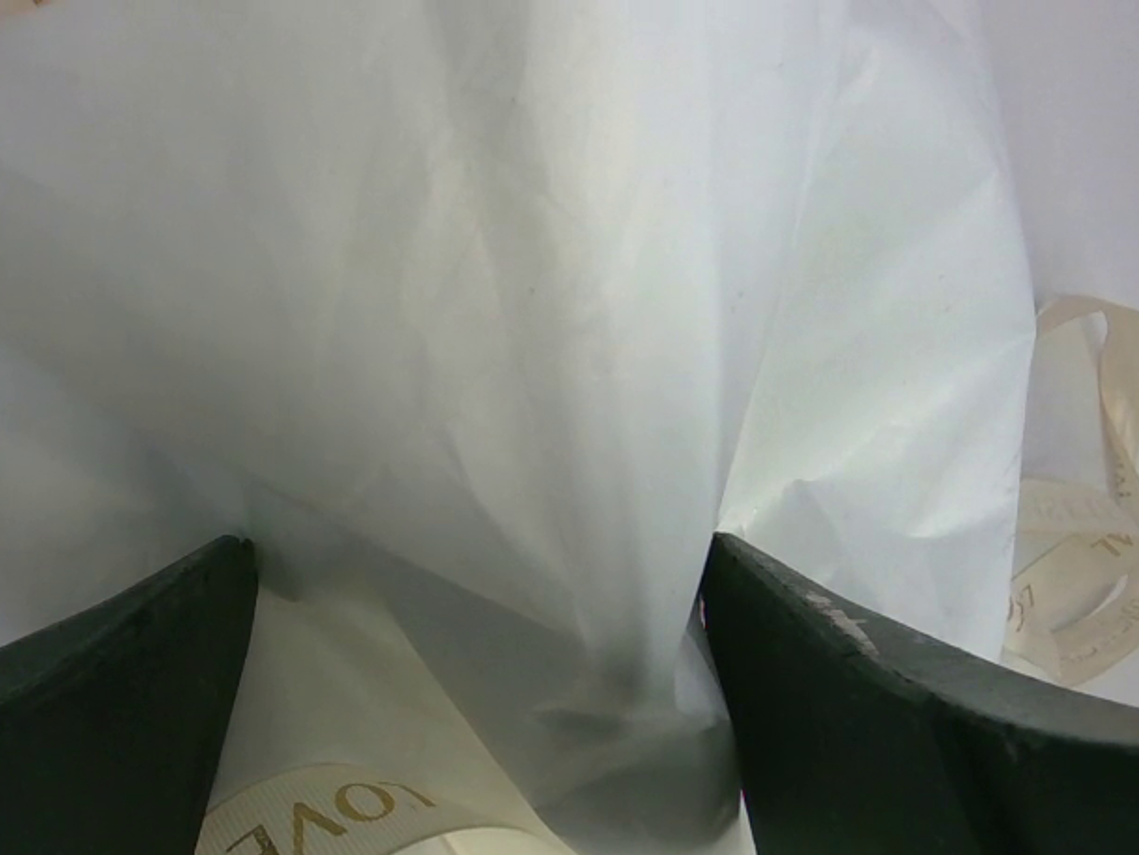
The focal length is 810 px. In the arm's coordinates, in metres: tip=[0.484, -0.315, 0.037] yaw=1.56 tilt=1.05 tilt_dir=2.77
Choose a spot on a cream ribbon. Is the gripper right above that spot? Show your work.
Cream ribbon: pixel (1115, 547)
Spot straight below the gripper: (471, 552)
Offset right in the image ~ 0.350 m
Offset up in the image ~ -0.011 m
Image right, in the arm's axes = (cos(yaw), sin(yaw)) = (cos(1.56), sin(1.56)) = (0.011, 1.000)
Image up, in the arm's axes = (-sin(yaw), cos(yaw)) = (-1.000, 0.011)
Move = offset right * image right + offset up * image up = 0.350 * (0.011, 1.000) + (-0.011) * (-1.000, 0.011) = (0.015, 0.350) m
Target = tip + move = (0.484, -0.315) + (0.015, 0.350) = (0.499, 0.035) m
Distance to move = sqrt(0.015**2 + 0.350**2) = 0.350 m
Lined up (within 0.02 m)? 0.350 >= 0.02, so no
